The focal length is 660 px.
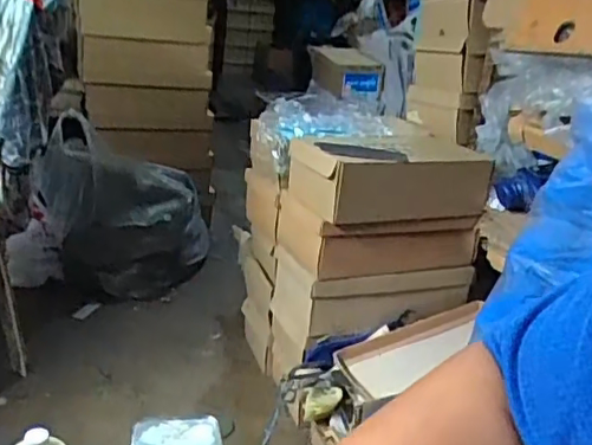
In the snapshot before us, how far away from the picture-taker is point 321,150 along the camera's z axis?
3.439 ft

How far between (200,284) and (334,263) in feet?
2.212

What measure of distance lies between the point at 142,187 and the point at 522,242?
104.4cm

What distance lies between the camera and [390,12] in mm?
2395

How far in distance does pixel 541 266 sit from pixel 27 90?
0.783 metres

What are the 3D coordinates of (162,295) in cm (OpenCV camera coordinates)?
(-32.4, 17.6, 160.1)

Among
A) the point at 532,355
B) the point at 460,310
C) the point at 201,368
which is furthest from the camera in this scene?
the point at 201,368

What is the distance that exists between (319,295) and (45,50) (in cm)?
59.2

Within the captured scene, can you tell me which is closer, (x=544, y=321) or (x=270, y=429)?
(x=544, y=321)

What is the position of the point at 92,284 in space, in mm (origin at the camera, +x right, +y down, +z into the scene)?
(-484, 148, 1574)

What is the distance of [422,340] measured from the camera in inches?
45.29

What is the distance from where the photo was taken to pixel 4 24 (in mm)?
1061

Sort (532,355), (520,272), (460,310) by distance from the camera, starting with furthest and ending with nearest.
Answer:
(460,310), (520,272), (532,355)

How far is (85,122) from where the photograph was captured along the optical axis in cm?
161.4

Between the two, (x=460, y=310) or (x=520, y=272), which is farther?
(x=460, y=310)

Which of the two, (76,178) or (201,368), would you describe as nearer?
(201,368)

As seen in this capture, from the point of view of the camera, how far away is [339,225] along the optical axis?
3.428 feet

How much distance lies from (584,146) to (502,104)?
40.1 cm

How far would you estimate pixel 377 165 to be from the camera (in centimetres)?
103.2

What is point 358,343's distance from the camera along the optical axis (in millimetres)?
1126

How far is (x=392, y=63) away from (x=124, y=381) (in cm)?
132.4

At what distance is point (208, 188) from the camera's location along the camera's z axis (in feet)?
6.579

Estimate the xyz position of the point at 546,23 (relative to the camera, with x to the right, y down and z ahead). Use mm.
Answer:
(386, -307, 1009)
